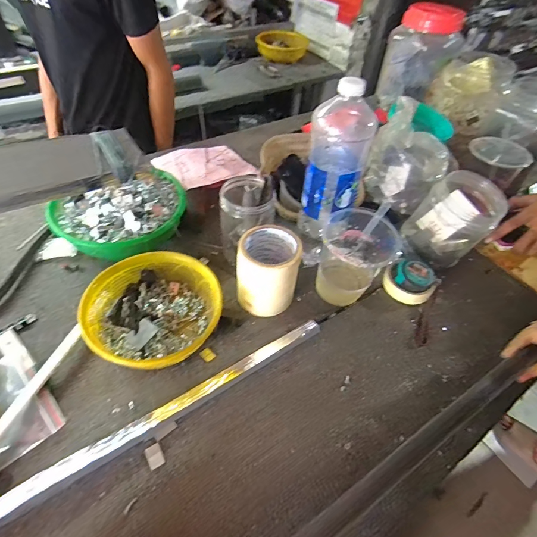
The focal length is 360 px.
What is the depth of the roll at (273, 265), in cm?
55.4
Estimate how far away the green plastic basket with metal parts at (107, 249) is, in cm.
64.0
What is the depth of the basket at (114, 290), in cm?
52.2
